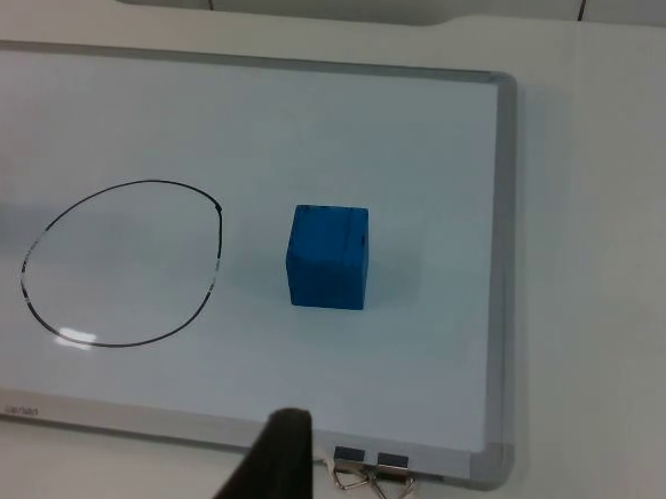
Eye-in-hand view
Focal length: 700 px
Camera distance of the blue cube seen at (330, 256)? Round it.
43 centimeters

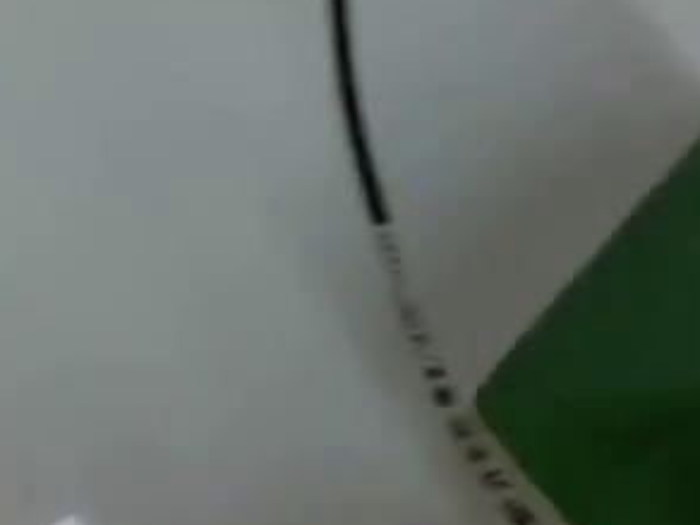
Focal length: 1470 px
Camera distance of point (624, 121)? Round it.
16 centimeters

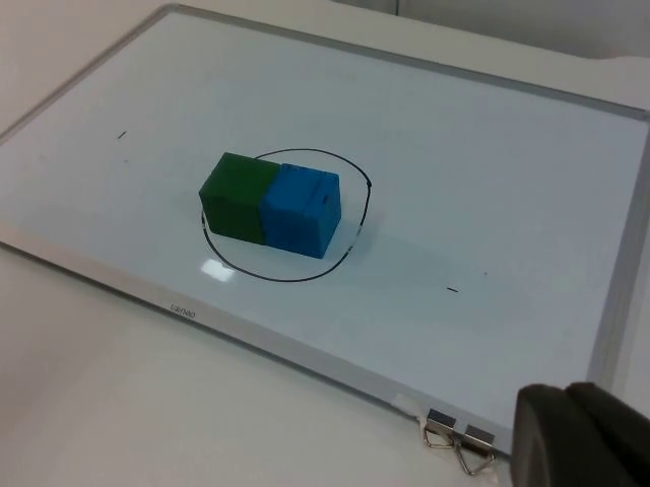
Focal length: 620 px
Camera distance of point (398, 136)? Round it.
59 centimeters

